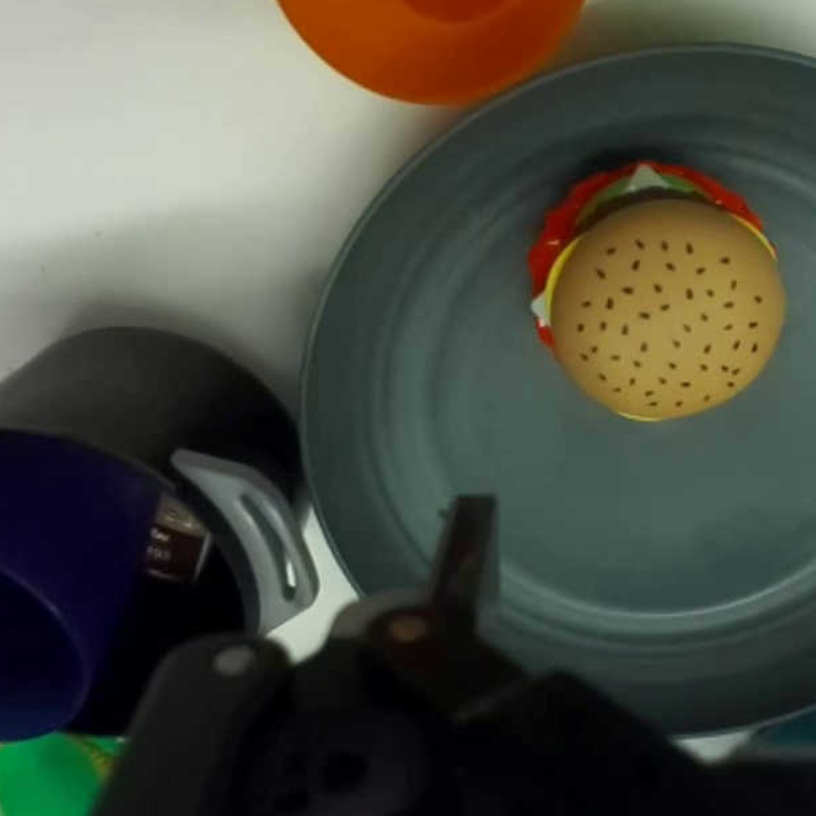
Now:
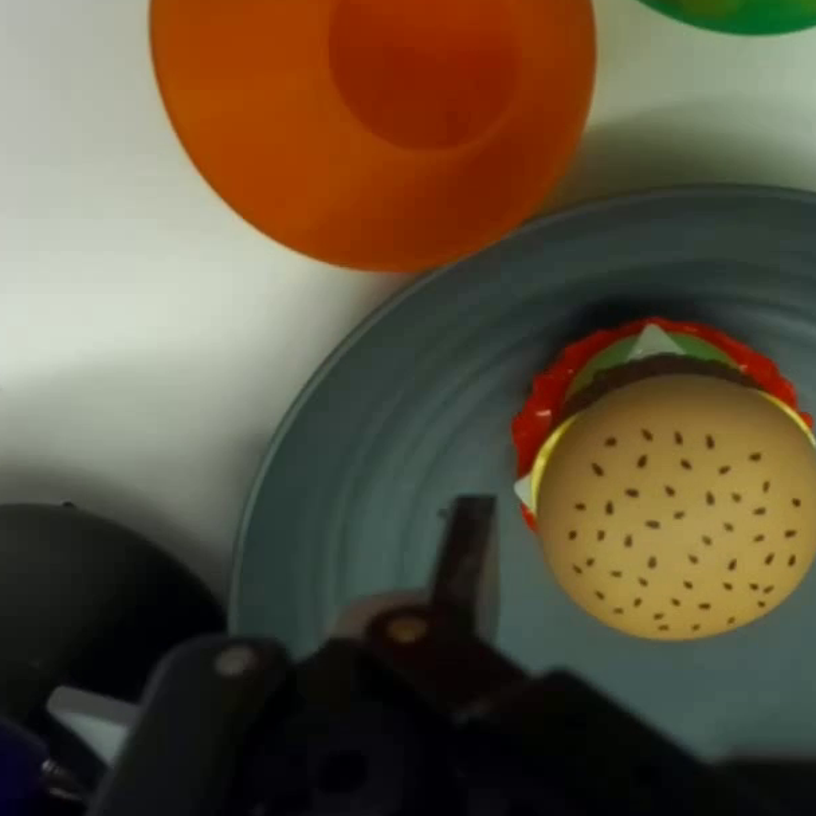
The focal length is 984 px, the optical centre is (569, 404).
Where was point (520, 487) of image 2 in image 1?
[535, 304]
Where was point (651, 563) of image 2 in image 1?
[643, 347]
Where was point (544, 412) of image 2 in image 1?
[554, 241]
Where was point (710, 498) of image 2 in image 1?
[690, 294]
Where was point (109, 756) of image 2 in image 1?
[221, 502]
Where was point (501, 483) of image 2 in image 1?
[519, 306]
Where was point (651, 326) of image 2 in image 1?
[643, 167]
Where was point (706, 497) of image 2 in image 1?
[686, 293]
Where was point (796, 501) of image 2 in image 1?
[758, 298]
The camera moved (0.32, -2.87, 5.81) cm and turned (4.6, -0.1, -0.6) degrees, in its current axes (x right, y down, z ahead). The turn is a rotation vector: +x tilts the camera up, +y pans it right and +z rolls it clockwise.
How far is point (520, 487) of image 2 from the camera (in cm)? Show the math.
Same point in image 1: (535, 304)
Lens distortion: small
Without the rotation = (535, 304) rotated by (-4.6, 0.1, 0.6) degrees = (538, 383)
Parallax in y = 383 - 487 = -104 px
Pixels from centre = 383 - 404 = -21 px
Depth = (focal length · move down - pixels from centre · move ahead) / parallax = (984 · (-2.87) - (-21) · 5.81) / (-104) = (-2824.08 - (-122.01)) / (-104) = -2702.07 / (-104) = 26.0 cm
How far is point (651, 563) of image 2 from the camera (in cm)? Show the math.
Same point in image 1: (643, 347)
Lens distortion: small
Without the rotation = (643, 347) rotated by (-4.6, 0.1, 0.6) degrees = (645, 427)
Parallax in y = 427 - 563 = -136 px
Pixels from centre = 427 - 404 = 23 px
Depth = (focal length · move down - pixels from centre · move ahead) / parallax = (984 · (-2.87) - 23 · 5.81) / (-136) = (-2824.08 - 133.63) / (-136) = -2957.71 / (-136) = 21.7 cm
